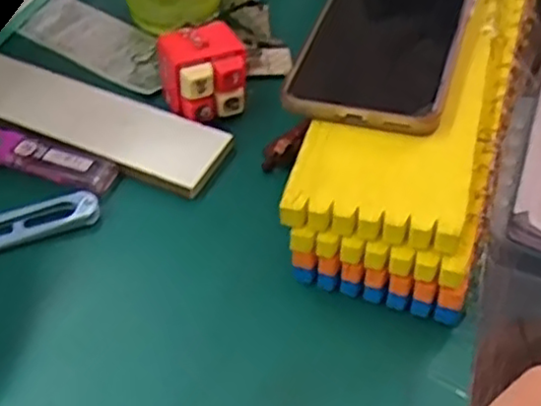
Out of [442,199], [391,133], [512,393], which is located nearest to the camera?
[512,393]

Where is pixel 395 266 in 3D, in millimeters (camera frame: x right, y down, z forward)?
(56, 29, 321)

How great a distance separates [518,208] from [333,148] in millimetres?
473

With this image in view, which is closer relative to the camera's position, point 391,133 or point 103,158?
point 391,133

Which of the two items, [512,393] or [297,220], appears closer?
[512,393]

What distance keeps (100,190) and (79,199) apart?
1.2cm

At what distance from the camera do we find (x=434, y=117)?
34.8cm

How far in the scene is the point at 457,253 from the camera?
31.4cm

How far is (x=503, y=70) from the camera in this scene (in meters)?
0.41

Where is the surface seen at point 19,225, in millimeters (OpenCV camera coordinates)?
(-128, 11, 360)

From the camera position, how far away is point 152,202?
1.252 ft

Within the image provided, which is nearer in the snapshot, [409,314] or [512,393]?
[512,393]

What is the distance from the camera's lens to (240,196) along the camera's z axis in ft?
1.29

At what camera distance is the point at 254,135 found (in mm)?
416

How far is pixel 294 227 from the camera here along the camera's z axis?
1.070 ft

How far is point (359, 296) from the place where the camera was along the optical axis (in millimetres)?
344

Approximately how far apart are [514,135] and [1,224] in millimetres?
643

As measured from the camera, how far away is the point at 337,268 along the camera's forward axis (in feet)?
1.10

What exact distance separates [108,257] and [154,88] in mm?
131

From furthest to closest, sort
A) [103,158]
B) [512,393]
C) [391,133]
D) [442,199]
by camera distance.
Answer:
[103,158] > [391,133] > [442,199] > [512,393]

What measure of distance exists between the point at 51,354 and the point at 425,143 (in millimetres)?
200

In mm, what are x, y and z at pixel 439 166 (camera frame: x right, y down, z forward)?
(78, -17, 333)

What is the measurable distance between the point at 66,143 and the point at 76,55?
0.307 ft
